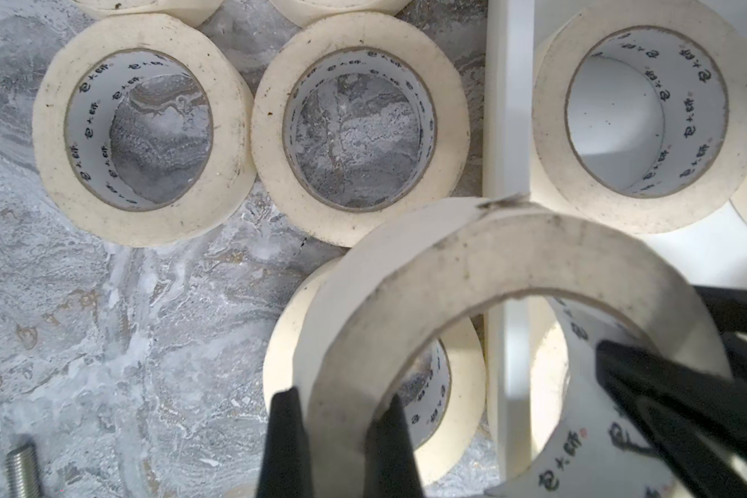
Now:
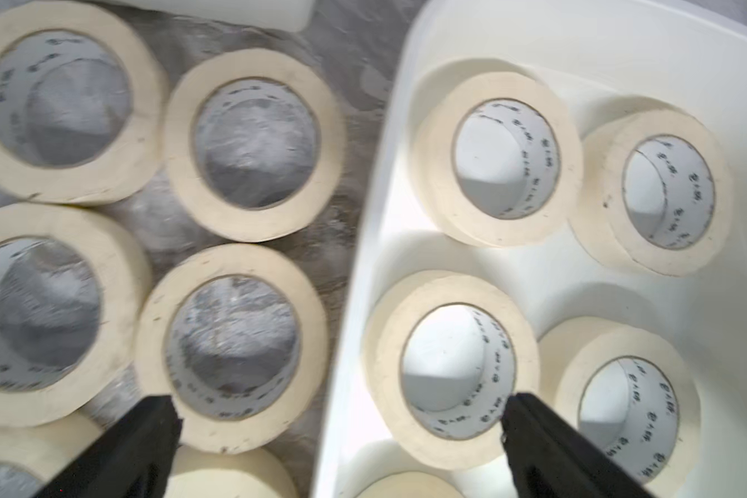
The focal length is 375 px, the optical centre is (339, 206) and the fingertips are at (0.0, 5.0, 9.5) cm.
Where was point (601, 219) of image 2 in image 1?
out of view
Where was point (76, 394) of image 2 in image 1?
[204, 206]
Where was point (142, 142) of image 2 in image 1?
out of view
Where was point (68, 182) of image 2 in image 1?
out of view
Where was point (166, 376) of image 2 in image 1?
[292, 173]
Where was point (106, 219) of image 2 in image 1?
[194, 32]
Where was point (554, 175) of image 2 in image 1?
out of view
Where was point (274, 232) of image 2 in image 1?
out of view
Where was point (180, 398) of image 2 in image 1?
[311, 196]
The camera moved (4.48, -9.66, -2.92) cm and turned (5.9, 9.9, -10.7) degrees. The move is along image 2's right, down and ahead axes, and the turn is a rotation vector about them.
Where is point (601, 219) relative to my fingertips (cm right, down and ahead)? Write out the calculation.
Same point in image 1: out of view, so can't triangulate
Estimated depth: about 27.1 cm
Right of the camera = (x - centre x) * depth / focal length = (601 - 339) * 27.1 / 375 = 18.9 cm
Down from the camera = (y - centre y) * depth / focal length = (219 - 206) * 27.1 / 375 = 0.9 cm
From the fingertips = (right, down, depth) - fingertips = (18.9, 0.9, 27.1) - (0.0, 5.0, 9.5) = (18.9, -4.1, 17.6) cm
Between the fingers? no
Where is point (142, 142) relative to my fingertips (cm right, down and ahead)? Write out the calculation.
Same point in image 1: out of view, so can't triangulate
Estimated depth: about 22.7 cm
Right of the camera: about -11.9 cm
Down from the camera: about -3.6 cm
From the fingertips = (right, down, depth) - fingertips = (-11.9, -3.6, 22.7) - (0.0, 5.0, 9.5) = (-11.9, -8.6, 13.2) cm
Between the fingers? no
